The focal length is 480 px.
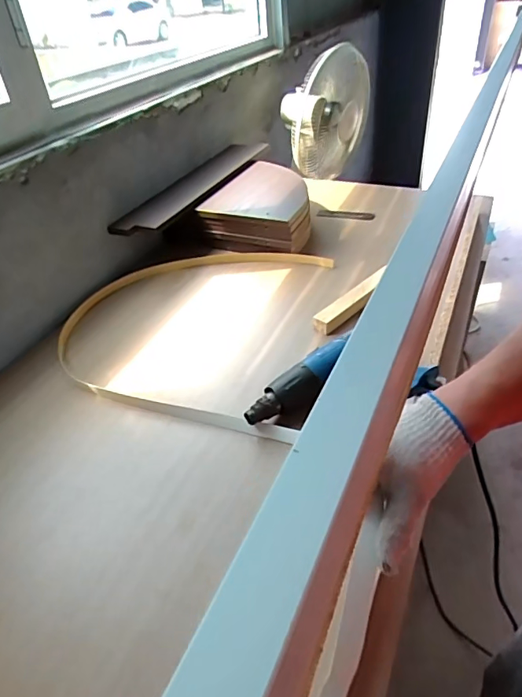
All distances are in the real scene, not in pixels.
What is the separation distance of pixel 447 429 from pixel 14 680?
52.9 centimetres

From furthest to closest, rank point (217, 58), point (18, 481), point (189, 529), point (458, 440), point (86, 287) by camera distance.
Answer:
point (217, 58)
point (86, 287)
point (18, 481)
point (189, 529)
point (458, 440)

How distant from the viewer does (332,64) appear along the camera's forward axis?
4.805 ft

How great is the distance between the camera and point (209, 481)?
2.311 ft

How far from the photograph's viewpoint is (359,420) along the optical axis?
14.2 cm

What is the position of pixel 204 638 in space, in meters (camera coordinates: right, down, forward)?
(-0.012, 0.060, 0.099)

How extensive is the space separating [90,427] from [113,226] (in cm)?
53.9

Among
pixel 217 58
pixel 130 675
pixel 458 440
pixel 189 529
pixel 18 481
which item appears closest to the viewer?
pixel 458 440

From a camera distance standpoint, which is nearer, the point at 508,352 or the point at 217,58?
the point at 508,352

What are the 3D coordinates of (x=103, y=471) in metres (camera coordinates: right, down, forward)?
(-0.240, 0.187, 0.727)

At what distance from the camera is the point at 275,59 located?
5.894 feet

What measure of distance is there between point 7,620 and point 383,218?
117.6cm

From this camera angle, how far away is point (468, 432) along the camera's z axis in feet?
1.38

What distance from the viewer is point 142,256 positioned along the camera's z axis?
1.21 metres

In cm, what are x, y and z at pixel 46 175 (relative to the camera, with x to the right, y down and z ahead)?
(-41.7, -33.6, 93.0)

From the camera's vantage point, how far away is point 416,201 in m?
1.41

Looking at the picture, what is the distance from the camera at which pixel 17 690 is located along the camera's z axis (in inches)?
20.13

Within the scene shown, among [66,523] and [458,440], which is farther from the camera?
[66,523]

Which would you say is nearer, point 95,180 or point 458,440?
point 458,440

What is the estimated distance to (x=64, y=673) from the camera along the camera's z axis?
517 mm

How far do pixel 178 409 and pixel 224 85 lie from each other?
1143mm

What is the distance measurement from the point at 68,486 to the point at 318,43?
216.6 cm

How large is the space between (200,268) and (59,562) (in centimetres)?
74.5
